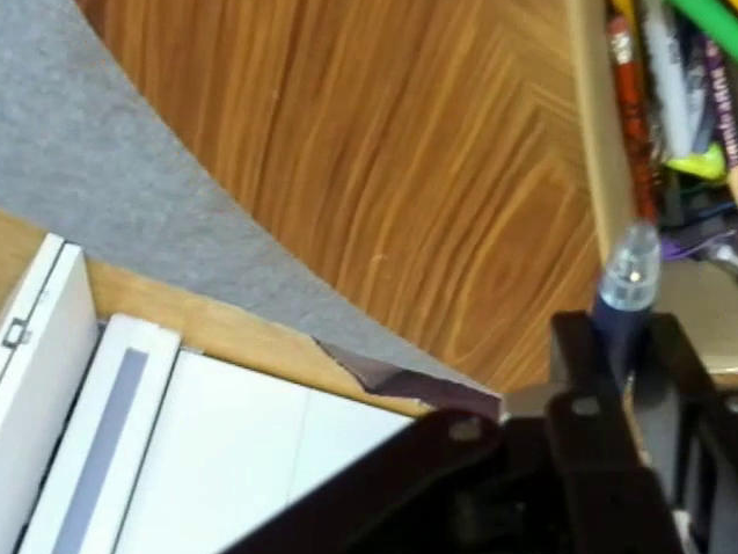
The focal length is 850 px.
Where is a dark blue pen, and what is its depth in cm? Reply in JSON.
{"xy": [629, 274], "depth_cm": 15.0}
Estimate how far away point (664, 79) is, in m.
0.296
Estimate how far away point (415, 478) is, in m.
0.108
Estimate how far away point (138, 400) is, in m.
2.073
